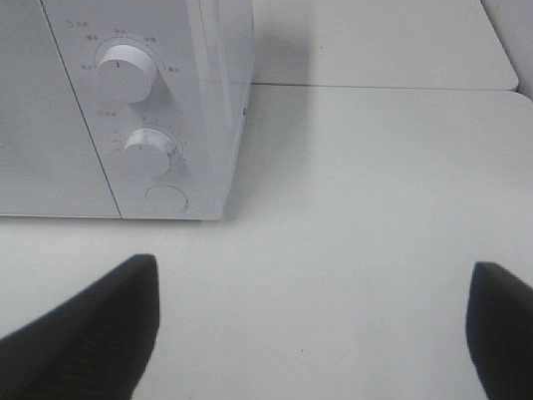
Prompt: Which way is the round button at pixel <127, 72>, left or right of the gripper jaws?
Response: Confirmed: left.

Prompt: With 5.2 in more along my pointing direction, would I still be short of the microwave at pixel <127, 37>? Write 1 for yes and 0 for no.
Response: 1

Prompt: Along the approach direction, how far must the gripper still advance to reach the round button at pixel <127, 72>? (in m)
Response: About 0.236 m along the axis.

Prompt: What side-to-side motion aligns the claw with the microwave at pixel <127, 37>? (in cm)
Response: Best guess: 12.3 cm to the left.

